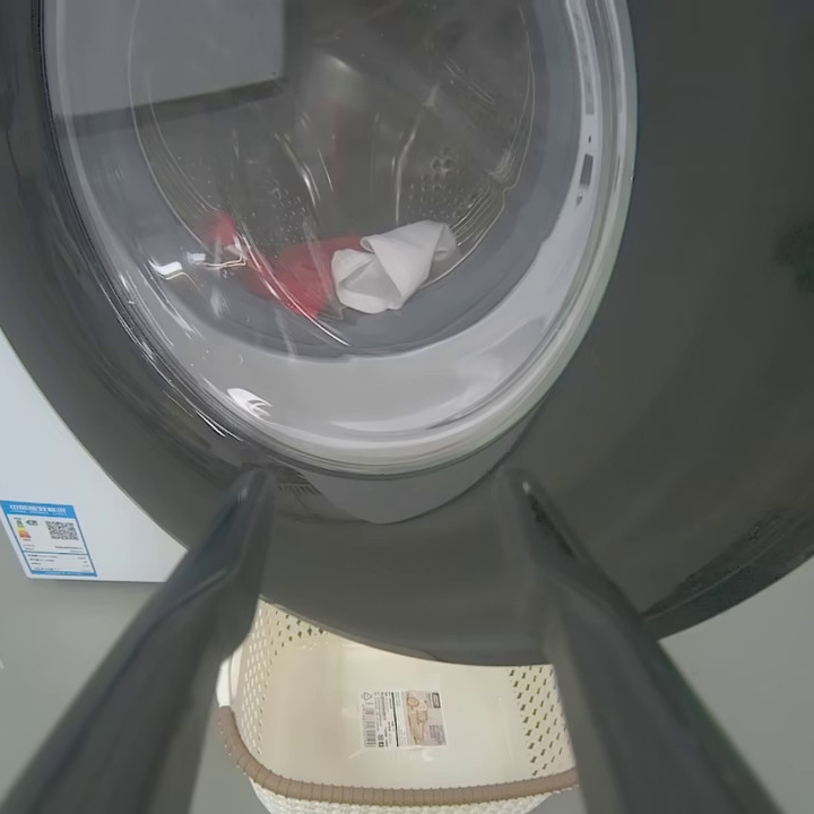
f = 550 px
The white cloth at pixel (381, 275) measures 2.4 inches across.
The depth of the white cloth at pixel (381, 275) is 19.3 inches.
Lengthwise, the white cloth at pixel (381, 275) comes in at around 4.4 inches.
